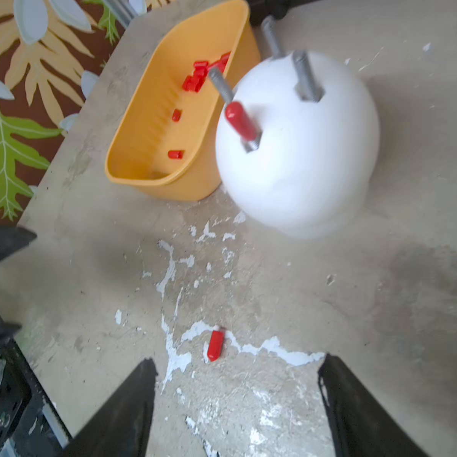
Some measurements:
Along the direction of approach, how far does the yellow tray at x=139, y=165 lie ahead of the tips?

About 11.7 in, forward only.

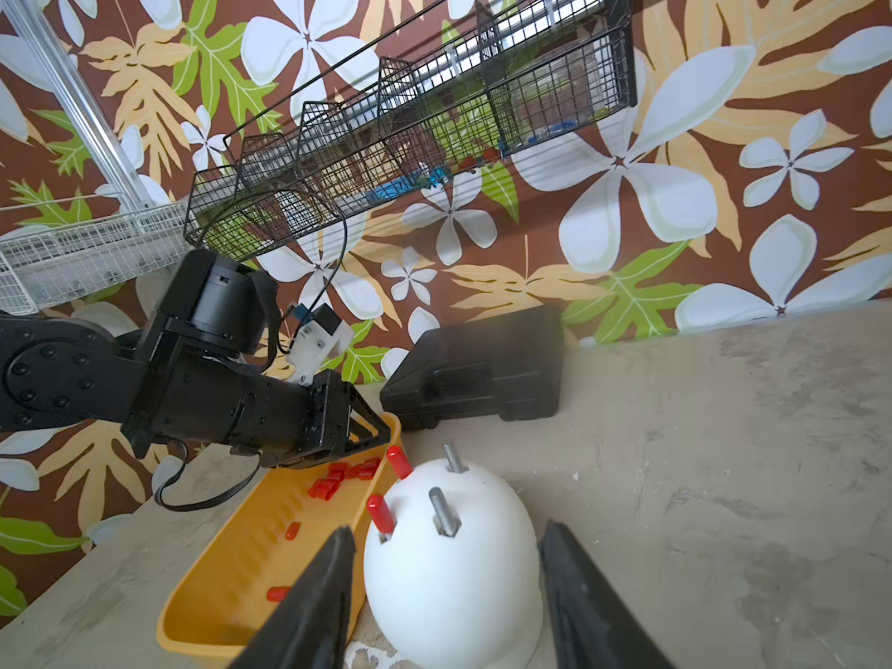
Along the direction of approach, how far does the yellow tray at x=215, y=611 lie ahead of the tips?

About 5.3 in, forward only.

